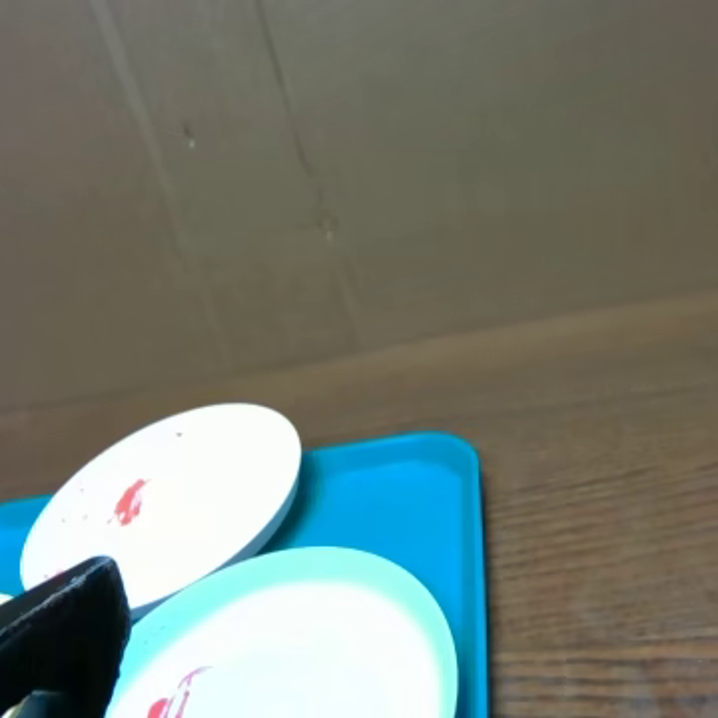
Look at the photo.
Prompt: do i go right to grab the white plate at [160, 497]?
Response: No

Prompt: How far ahead of your fingertips is the white plate, counting only the way the gripper faces? Measure in millimetres.
Response: Around 301 millimeters

